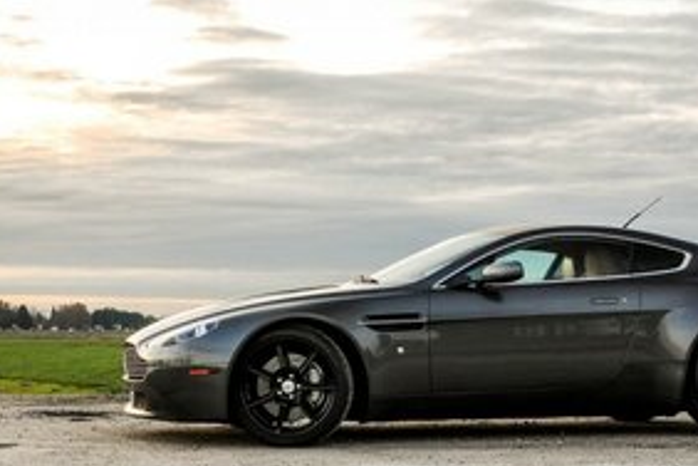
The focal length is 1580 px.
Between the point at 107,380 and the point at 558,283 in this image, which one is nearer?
the point at 558,283

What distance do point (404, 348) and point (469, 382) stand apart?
0.54 meters

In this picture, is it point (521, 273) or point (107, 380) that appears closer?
point (521, 273)

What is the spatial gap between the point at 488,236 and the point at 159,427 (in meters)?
3.28

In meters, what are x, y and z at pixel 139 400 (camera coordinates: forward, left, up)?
(11.50, 1.52, -1.21)

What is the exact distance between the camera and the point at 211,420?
1107 cm

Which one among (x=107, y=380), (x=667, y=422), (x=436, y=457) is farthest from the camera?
(x=107, y=380)

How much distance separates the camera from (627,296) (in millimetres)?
11790

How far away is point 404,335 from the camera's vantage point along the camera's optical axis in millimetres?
11286

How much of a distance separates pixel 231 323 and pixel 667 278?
3.31m

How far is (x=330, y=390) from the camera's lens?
1113 centimetres

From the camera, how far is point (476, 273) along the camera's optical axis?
1156cm

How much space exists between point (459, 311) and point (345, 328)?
2.80 feet

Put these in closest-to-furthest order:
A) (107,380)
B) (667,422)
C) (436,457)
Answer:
1. (436,457)
2. (667,422)
3. (107,380)

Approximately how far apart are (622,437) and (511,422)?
6.30 feet

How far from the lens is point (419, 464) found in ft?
32.2

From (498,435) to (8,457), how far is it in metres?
3.84

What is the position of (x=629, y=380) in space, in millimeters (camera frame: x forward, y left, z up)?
(11694, -2051, -1075)

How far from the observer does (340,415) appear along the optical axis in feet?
36.4

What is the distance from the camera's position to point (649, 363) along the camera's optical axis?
1172 cm

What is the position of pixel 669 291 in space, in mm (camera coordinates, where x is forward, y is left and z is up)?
(11853, -2376, -430)

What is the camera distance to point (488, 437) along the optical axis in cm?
1204
